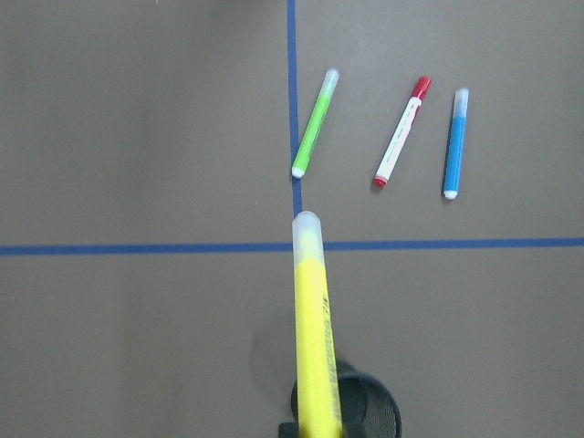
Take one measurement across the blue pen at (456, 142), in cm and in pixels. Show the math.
Physical span ~ 13.9 cm
Edge pixels: (449, 199), (463, 89)
Span in pixels = sqrt((463 - 449)**2 + (199 - 89)**2) = 111 px
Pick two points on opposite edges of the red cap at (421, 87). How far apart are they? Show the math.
Physical span ~ 2.9 cm
Edge pixels: (417, 97), (427, 76)
Span in pixels = sqrt((427 - 417)**2 + (97 - 76)**2) = 23 px
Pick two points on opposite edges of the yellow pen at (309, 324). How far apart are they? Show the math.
Physical span ~ 1.6 cm
Edge pixels: (296, 325), (330, 324)
Span in pixels = sqrt((330 - 296)**2 + (325 - 324)**2) = 34 px
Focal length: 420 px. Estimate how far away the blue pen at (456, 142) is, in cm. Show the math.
Distance from the camera = focal length * physical span / span in pixels = 420 * 13.9 / 111 = 52.6 cm
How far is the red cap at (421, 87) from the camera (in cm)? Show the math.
Distance from the camera = focal length * physical span / span in pixels = 420 * 2.9 / 23 = 53.0 cm
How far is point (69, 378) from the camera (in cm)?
43.3
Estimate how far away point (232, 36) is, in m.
0.509
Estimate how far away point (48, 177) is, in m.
0.464
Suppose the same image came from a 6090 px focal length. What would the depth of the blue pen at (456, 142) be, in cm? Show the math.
Distance from the camera = focal length * physical span / span in pixels = 6090 * 13.9 / 111 = 762.6 cm
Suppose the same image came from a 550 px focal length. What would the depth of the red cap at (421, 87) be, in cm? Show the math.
Distance from the camera = focal length * physical span / span in pixels = 550 * 2.9 / 23 = 69.3 cm
